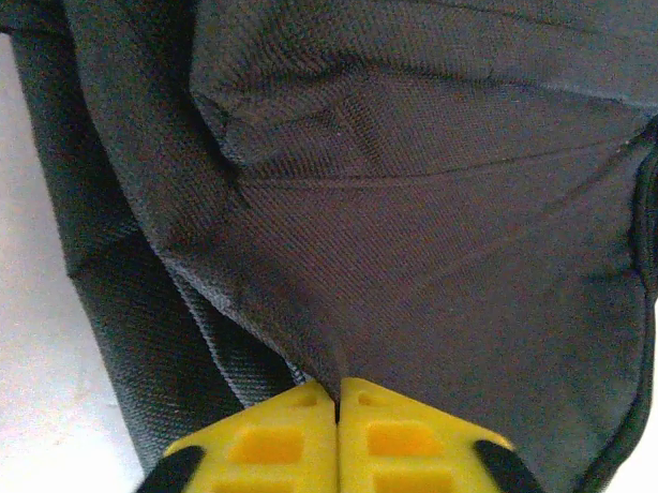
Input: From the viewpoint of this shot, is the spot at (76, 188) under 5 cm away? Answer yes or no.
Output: no
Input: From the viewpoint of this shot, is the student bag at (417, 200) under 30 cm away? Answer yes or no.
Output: yes
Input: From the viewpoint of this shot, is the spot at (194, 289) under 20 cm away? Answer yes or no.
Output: yes
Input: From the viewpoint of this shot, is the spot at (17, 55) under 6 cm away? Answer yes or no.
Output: no
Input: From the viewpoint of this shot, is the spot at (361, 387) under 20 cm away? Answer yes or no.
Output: yes
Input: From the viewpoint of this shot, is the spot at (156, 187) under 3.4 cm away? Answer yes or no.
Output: no
